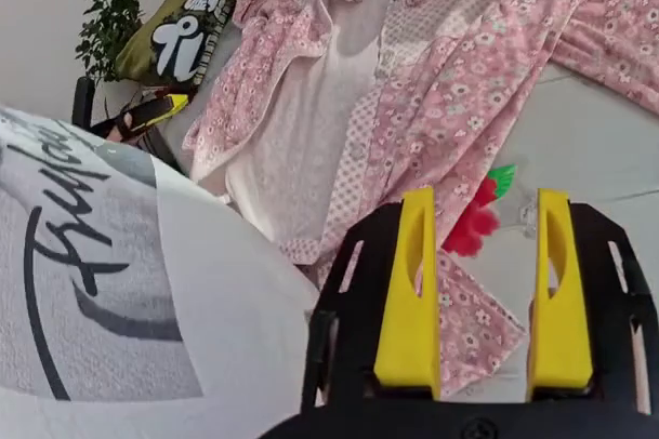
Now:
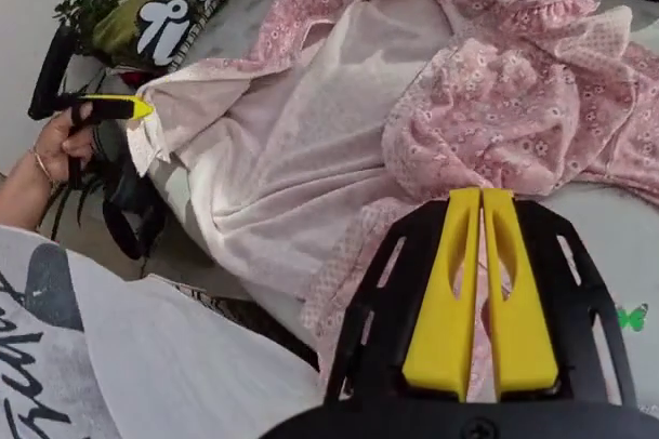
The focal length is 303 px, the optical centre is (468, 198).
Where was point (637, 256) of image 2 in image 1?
out of view
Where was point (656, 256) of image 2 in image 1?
out of view
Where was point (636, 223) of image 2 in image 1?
out of view
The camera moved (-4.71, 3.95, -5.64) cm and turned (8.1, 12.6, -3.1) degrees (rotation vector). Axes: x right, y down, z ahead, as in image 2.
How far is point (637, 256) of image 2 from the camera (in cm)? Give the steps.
In image 1: out of view, so can't triangulate
Depth by eye ≈ 25.2 cm
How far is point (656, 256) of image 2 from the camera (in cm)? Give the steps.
In image 1: out of view, so can't triangulate
Depth by eye ≈ 25.0 cm
